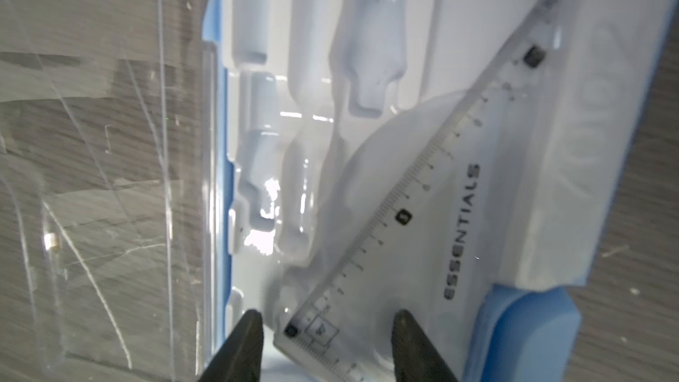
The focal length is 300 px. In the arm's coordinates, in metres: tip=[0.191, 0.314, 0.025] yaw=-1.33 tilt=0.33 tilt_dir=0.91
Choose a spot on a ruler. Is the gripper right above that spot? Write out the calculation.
Ruler: at (338, 343)
Going straight down, the gripper lands at: (338, 324)
Offset right in the picture ≈ 0.000 m
Offset up in the picture ≈ -0.002 m
Picture right, in the arm's axes = (cos(yaw), sin(yaw)) = (cos(-1.33), sin(-1.33)) = (0.238, -0.971)
Picture up, in the arm's axes = (-sin(yaw), cos(yaw)) = (0.971, 0.238)
Move = offset right × picture right + offset up × picture up = 0.000 × (0.238, -0.971) + (-0.002) × (0.971, 0.238) = (-0.002, 0.000) m
New position = tip + move = (0.191, 0.314) + (-0.002, 0.000) = (0.189, 0.314) m
Length of the move = √((-0.002)² + 0.000²) = 0.002 m
Lined up (within 0.02 m)? 0.002 < 0.02, so yes
